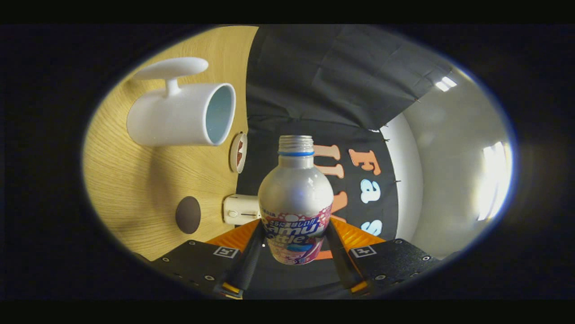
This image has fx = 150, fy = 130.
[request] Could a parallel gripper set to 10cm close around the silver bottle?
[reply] Yes.
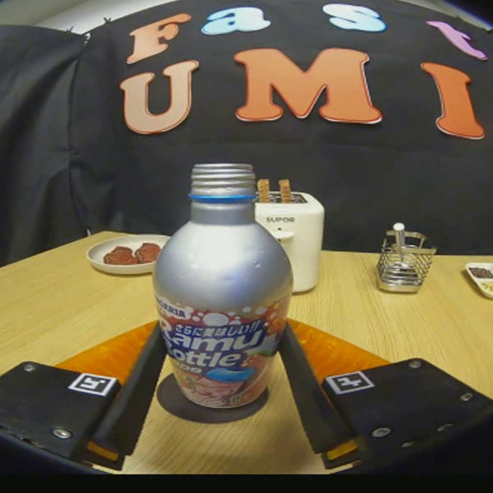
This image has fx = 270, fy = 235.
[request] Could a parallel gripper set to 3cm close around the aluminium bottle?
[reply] No.
